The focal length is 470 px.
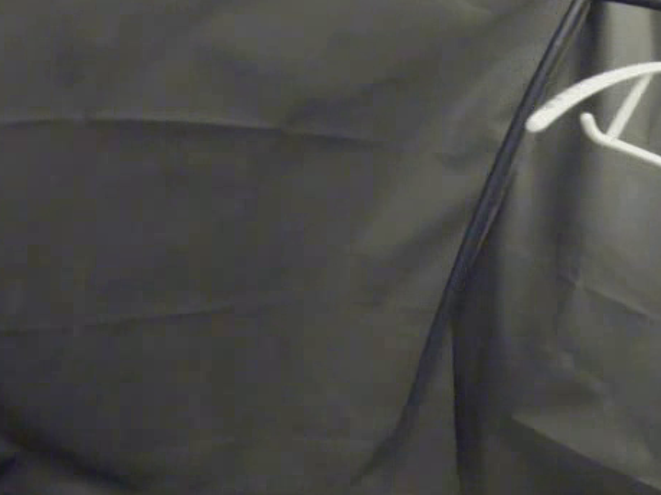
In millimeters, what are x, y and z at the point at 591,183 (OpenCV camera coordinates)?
(549, -175, 875)

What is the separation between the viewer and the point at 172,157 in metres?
0.705

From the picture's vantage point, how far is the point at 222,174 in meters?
0.755

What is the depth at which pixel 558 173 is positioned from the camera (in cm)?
92.5

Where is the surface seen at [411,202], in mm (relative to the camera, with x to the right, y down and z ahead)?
(159, -104, 922)

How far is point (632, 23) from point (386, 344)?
42.40 inches

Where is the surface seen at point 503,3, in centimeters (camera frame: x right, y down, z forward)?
(30.4, -63.2, 85.1)

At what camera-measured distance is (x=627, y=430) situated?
727 mm

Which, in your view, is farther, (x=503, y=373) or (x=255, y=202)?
(x=503, y=373)

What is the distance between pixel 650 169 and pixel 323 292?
749 mm

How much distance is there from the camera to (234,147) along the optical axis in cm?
74.7

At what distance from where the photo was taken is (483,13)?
845 mm

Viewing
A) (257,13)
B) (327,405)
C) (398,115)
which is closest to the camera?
(257,13)

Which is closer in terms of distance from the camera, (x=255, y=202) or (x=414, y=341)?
(x=255, y=202)

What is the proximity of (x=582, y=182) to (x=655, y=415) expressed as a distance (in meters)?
0.607

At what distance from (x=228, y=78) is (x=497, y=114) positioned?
0.586m

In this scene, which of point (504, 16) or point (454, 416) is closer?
point (504, 16)

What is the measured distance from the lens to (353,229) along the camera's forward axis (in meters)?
0.891

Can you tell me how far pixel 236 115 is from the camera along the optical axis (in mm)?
731

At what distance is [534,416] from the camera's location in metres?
0.886

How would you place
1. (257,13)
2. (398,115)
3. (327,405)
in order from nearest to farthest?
1. (257,13)
2. (398,115)
3. (327,405)

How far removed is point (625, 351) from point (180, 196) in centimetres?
91.2
